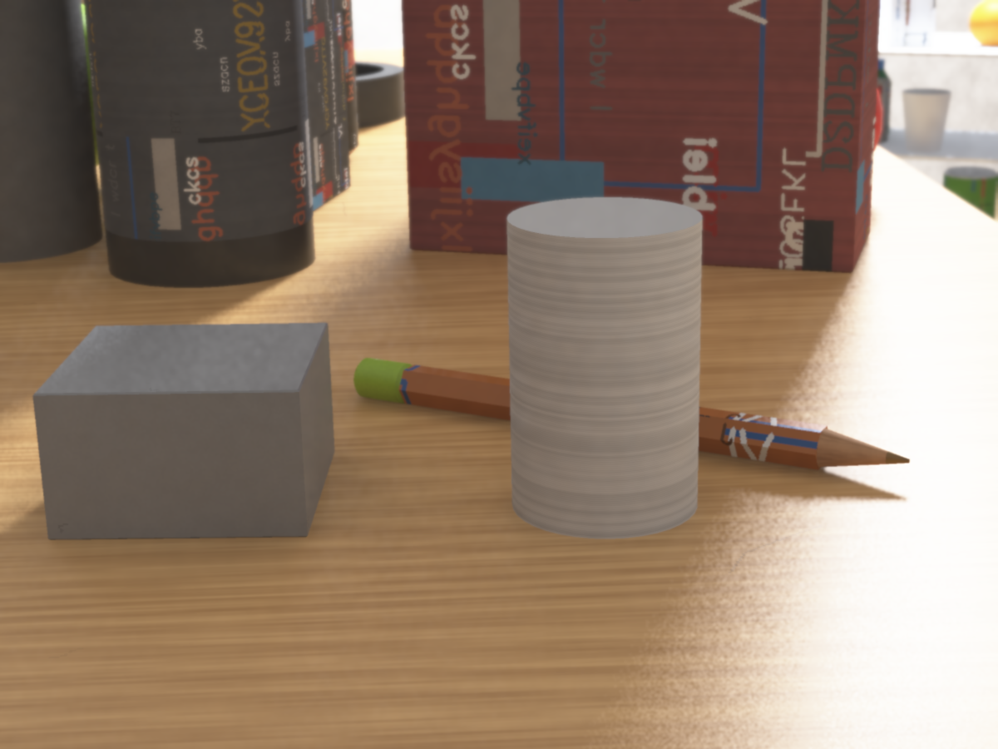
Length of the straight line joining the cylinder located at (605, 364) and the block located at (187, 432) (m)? 0.083m
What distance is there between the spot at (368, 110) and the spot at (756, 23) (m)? 0.348m
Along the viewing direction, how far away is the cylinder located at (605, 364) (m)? 0.320m
